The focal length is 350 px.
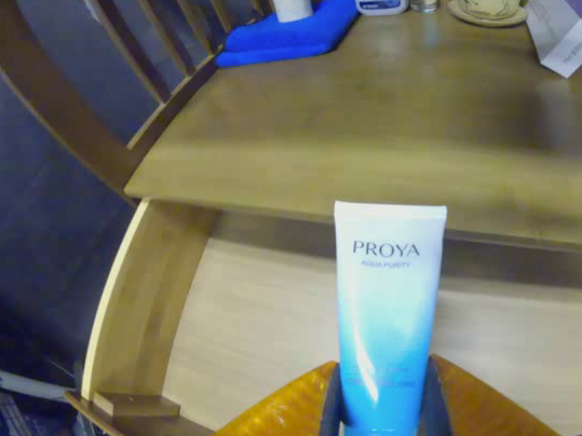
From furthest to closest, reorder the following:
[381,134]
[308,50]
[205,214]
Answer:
[205,214]
[308,50]
[381,134]

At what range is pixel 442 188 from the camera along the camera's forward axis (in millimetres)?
183

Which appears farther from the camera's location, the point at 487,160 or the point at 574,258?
the point at 574,258

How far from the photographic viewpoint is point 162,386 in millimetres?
307

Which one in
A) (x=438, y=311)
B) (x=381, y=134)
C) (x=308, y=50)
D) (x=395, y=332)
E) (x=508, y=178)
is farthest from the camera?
(x=308, y=50)

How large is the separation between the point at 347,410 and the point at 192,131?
284 mm

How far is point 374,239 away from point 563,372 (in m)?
0.240

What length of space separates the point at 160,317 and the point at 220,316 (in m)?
0.063

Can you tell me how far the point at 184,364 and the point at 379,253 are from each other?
0.295m

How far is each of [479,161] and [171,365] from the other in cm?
35.2

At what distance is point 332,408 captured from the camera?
0.319 feet

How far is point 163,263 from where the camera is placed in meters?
0.321

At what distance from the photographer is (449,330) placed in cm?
24.8

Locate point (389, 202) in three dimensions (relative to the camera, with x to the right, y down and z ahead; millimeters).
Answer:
(55, -10, 191)

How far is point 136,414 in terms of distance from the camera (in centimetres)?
24.4

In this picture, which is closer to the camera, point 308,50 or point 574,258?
point 574,258

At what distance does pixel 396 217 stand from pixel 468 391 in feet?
0.240

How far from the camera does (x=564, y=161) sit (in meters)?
0.162

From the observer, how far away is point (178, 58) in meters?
0.318

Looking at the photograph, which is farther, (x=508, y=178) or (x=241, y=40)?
(x=241, y=40)

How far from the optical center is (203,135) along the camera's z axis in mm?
296

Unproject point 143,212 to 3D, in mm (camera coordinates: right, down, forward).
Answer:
(-137, -7, 296)

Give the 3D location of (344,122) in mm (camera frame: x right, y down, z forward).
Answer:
(37, -80, 243)
